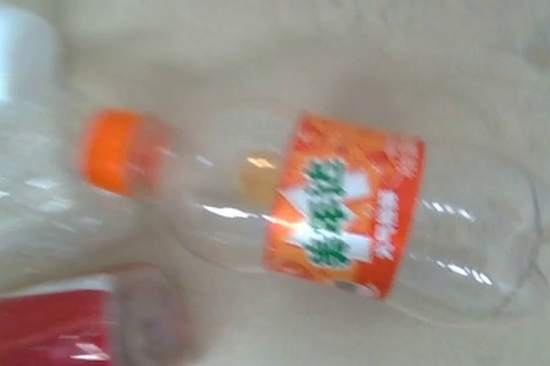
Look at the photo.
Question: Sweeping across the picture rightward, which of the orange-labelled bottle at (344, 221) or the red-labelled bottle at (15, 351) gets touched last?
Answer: the orange-labelled bottle

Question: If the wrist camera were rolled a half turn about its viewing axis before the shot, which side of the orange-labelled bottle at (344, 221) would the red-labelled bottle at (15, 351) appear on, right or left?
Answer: right

